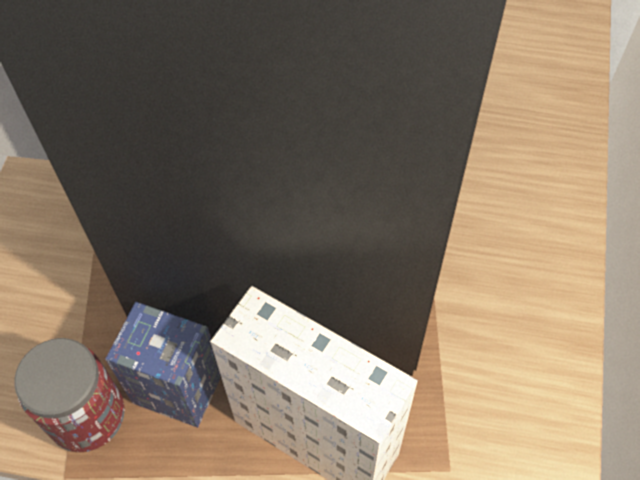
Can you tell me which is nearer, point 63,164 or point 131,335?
point 63,164

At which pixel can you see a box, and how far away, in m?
[312,390], 0.667 m

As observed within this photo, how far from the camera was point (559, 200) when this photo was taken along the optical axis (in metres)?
1.004

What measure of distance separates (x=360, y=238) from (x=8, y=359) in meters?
0.462

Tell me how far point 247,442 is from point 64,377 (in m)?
0.198

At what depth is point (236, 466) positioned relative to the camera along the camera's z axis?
85.0cm

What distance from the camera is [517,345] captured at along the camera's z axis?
0.913m

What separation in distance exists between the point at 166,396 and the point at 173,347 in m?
0.060

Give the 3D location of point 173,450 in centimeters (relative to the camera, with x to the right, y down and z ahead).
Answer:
(-14.8, 21.2, 85.9)

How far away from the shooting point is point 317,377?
0.672 m

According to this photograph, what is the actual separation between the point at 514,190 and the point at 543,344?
0.647 feet

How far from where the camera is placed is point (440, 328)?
0.924m

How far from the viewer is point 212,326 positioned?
85.0cm

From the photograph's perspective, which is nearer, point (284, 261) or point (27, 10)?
point (27, 10)

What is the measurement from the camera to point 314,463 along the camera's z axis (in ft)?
2.687

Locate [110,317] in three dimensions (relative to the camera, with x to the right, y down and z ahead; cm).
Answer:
(-23.0, 8.5, 93.2)

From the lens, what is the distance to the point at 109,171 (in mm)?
623

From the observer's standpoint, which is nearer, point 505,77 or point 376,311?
point 376,311
